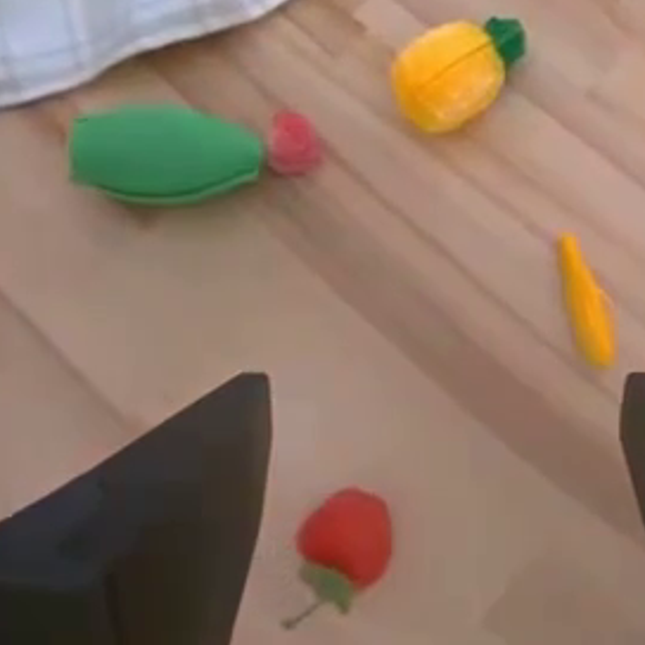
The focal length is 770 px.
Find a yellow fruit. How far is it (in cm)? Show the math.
Pixel: (451, 67)
Opposite edges: (441, 27), (483, 110)
Apparent size = √((483 − 441)² + (110 − 27)²) = 93 px
Real size ≈ 4.5 cm
Distance = focal length × real size / apparent size = 770 × 4.5 / 93 = 37.3 cm
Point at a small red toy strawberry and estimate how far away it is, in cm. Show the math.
Pixel: (347, 529)
Opposite edges: (334, 606), (353, 489)
Apparent size = √((353 − 334)² + (606 − 489)²) = 119 px
Real size ≈ 4.9 cm
Distance = focal length × real size / apparent size = 770 × 4.9 / 119 = 31.7 cm
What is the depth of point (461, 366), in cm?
37.0
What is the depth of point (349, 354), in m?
0.372
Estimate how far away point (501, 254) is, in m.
0.385
